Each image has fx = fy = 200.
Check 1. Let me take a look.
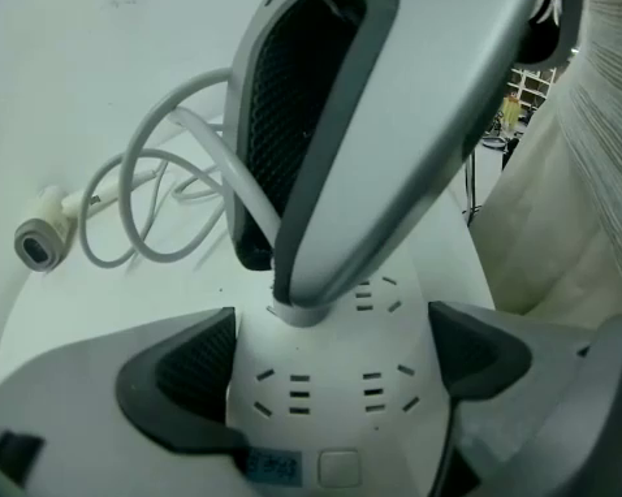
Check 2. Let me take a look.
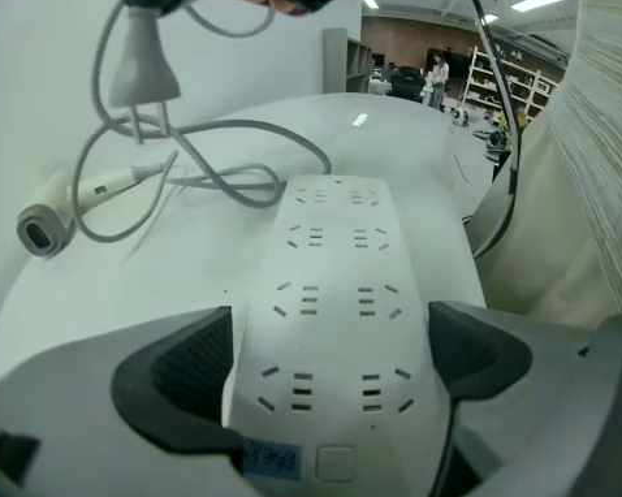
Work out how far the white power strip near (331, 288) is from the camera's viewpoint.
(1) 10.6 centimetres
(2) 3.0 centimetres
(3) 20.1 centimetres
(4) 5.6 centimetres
(1)

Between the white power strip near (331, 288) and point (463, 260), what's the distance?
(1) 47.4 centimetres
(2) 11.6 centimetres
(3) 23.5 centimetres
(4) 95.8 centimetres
(2)

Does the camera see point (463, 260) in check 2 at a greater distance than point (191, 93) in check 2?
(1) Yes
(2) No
(2)

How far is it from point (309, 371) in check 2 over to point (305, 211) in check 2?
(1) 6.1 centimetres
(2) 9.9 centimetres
(2)

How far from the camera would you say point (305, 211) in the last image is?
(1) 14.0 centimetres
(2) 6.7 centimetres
(1)

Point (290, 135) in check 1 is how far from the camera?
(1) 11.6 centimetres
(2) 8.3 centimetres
(2)

